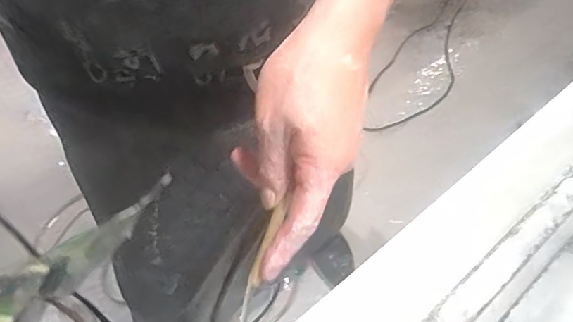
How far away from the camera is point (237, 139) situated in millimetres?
478

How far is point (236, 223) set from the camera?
1.797ft

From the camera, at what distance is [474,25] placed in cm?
165.2

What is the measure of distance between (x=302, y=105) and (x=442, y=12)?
1.697 meters

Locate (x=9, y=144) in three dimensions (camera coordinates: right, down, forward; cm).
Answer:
(-100.8, -5.8, 186.1)

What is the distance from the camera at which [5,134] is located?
186.6 cm

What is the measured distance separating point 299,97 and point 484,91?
4.871 feet

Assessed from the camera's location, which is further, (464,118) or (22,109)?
(22,109)

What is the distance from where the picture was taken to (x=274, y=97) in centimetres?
26.5

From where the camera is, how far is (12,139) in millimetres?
1868

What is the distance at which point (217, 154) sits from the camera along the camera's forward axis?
1.565ft

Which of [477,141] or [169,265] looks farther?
[477,141]

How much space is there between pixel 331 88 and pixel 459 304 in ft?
1.012

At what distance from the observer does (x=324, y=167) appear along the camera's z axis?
10.46 inches

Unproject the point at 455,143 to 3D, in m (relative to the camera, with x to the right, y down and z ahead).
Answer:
(0.607, -0.064, 1.528)

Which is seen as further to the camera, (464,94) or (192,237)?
(464,94)

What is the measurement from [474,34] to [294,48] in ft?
5.363

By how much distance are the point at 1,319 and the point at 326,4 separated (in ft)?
0.773

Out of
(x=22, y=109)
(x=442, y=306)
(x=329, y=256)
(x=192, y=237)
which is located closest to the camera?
(x=442, y=306)

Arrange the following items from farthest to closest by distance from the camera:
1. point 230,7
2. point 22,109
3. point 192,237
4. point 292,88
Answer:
point 22,109 > point 192,237 > point 230,7 > point 292,88

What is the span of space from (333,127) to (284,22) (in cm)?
15.8

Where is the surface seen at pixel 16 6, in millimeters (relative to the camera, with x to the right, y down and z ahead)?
(-211, -123, 404)

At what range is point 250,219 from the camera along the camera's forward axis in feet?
1.816
